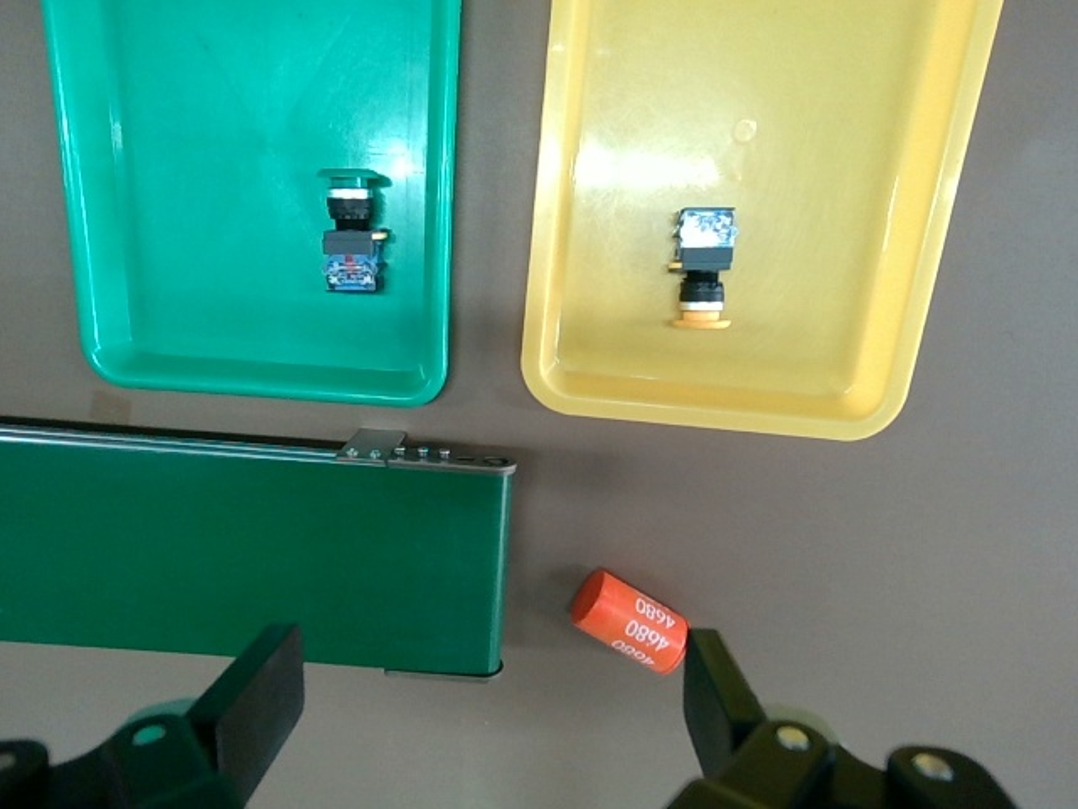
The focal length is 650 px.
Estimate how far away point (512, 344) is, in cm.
46.5
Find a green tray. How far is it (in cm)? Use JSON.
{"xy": [204, 110], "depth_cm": 42.8}
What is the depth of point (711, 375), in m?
0.47
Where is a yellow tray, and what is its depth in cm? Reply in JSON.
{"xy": [814, 117], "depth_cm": 42.3}
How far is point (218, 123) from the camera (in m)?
0.43
